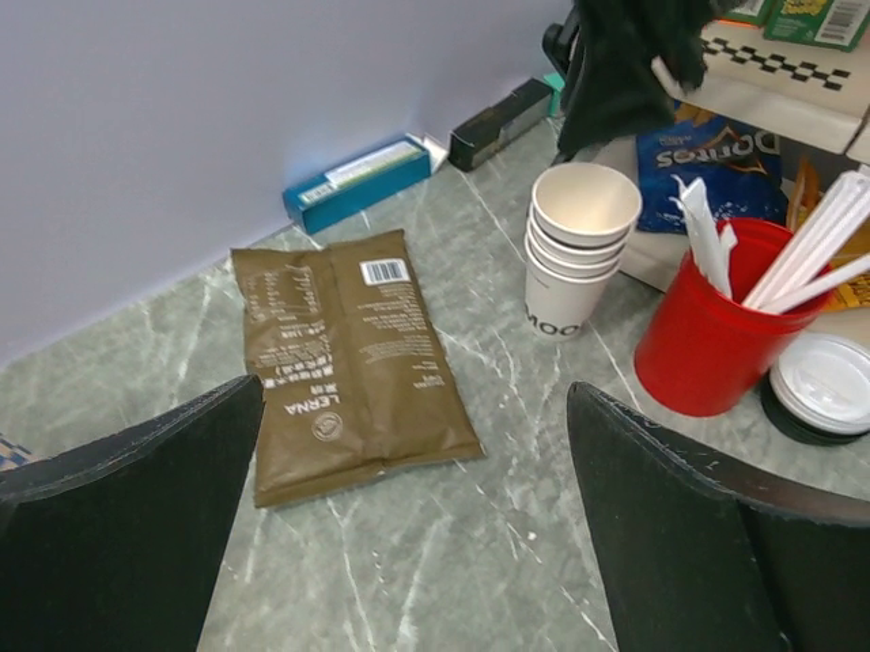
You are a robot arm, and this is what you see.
How far into the scene is the blue box at x=343, y=190, counting from the camera in cm? Number only.
Answer:
64
What's the minimum gripper opening that fits around the blue box at x=343, y=190 in cm? Number only.
Answer:
6
Looking at this photo, what's the depth of the top white lid in cm? Number only.
Answer:
47
In this picture, how far from the camera is the cup at x=587, y=204 in cm? Number only.
Answer:
46
